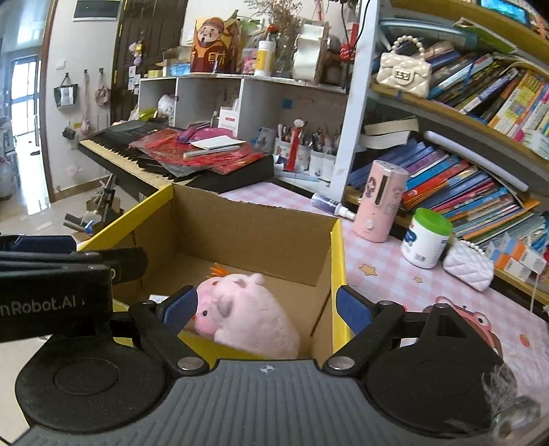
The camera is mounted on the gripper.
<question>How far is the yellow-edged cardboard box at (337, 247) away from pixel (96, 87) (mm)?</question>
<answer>2559 millimetres</answer>
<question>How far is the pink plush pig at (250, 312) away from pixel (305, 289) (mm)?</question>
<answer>173 millimetres</answer>
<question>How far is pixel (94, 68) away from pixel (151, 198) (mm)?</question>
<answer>2404 millimetres</answer>
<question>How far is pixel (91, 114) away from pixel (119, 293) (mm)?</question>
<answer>2412 millimetres</answer>
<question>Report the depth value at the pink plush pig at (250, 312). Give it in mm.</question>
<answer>205 millimetres</answer>
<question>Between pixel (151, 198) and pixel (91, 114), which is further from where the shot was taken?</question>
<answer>pixel (91, 114)</answer>
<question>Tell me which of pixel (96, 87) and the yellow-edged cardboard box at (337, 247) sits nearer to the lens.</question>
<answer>the yellow-edged cardboard box at (337, 247)</answer>
